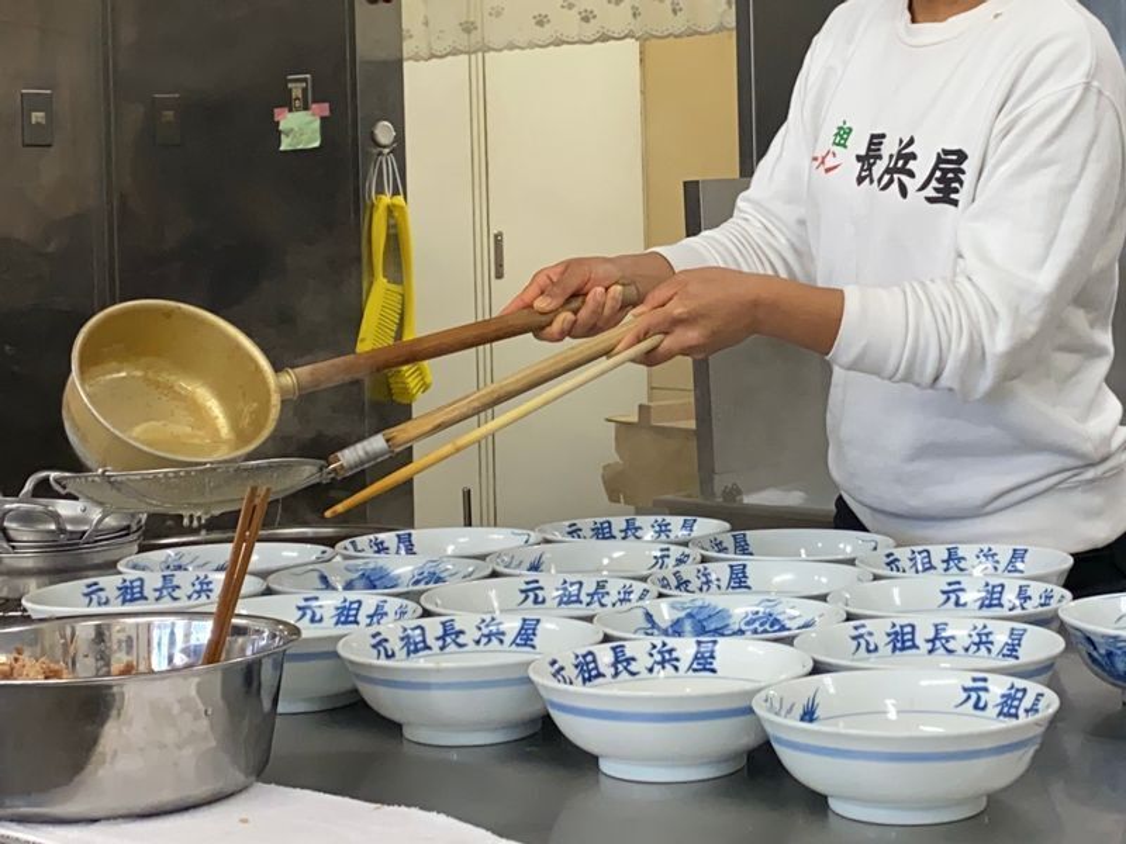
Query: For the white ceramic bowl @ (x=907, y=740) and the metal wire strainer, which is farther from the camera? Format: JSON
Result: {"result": "metal wire strainer"}
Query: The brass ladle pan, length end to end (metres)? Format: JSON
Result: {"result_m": 0.48}
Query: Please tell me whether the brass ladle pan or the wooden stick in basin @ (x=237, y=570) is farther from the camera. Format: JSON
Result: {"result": "brass ladle pan"}
